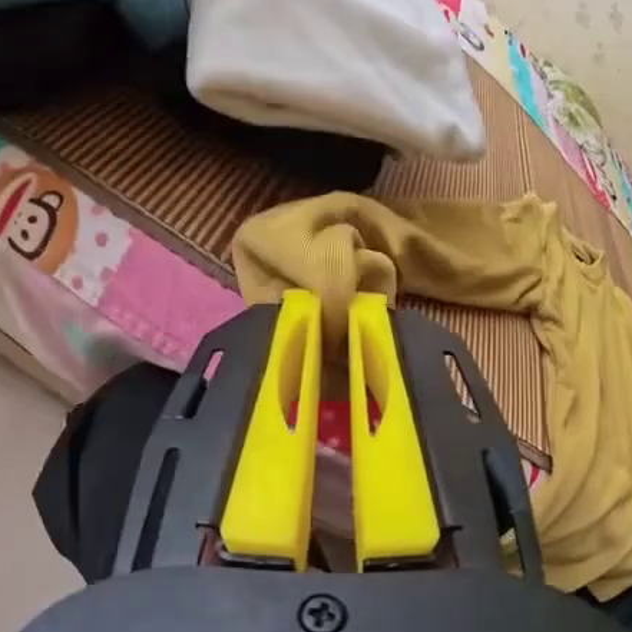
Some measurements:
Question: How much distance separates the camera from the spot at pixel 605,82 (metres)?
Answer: The depth is 1.478 metres.

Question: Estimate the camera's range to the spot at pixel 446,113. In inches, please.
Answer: The camera is 14.4 inches from the spot at pixel 446,113.

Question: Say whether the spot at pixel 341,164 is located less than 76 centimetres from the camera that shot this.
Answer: Yes

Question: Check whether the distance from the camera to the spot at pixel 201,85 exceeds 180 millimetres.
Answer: Yes

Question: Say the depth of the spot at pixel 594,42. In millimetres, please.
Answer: Approximately 1364 millimetres.

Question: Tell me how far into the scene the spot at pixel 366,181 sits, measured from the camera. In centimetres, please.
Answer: The depth is 43.8 centimetres.

